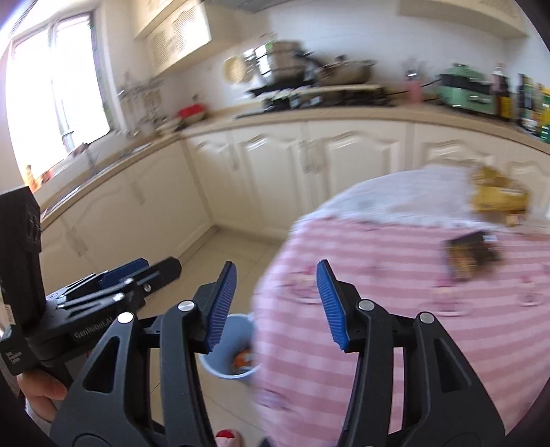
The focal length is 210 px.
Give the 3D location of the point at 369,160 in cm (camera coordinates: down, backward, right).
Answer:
(-19.9, -74.3, 35.5)

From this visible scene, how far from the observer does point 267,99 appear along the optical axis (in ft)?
3.500

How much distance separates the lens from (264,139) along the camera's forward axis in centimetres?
92.1

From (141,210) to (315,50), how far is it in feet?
4.600

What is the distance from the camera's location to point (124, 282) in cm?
10.4

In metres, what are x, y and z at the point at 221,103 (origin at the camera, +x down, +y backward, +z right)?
(-0.914, -1.582, -0.465)

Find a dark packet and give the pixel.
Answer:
(471, 252)

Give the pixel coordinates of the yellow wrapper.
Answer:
(498,196)

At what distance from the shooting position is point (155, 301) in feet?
3.537

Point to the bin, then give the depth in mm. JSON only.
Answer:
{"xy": [229, 347], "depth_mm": 714}

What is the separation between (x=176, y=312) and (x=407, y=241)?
0.261 m

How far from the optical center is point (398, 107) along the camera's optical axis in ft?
2.079

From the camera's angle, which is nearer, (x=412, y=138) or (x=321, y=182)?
(x=412, y=138)

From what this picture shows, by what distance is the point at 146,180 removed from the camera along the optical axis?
102.9 centimetres

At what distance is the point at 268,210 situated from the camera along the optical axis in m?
1.173

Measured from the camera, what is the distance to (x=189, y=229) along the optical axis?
1355 millimetres

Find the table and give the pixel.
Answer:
[454, 333]

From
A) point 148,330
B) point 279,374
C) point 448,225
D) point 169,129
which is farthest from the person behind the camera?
point 169,129

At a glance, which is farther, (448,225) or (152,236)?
(152,236)

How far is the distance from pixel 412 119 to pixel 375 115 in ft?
0.454

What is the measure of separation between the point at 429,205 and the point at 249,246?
1.218m
